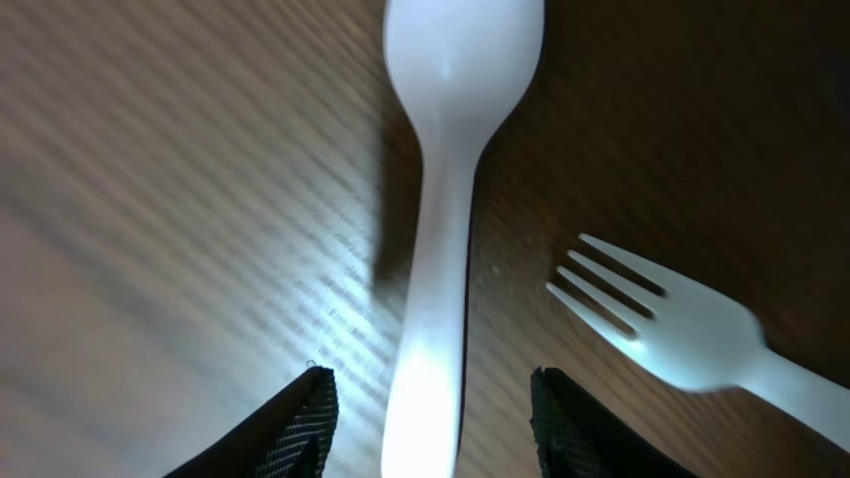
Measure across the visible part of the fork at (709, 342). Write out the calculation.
Actual size ≈ 2.6 cm
Endpoints: (686, 391), (731, 300)
Size in pixels = √((731 - 686)² + (391 - 300)²) = 102 px
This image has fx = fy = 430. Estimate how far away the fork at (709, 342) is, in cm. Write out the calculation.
Distance from the camera = focal length · actual size / size in pixels = 430 · 2.6 / 102 = 11.0 cm
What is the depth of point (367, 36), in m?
0.100
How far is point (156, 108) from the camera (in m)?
0.107
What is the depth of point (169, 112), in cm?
10.7
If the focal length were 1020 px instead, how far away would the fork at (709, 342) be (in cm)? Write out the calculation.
Distance from the camera = focal length · actual size / size in pixels = 1020 · 2.6 / 102 = 26.0 cm
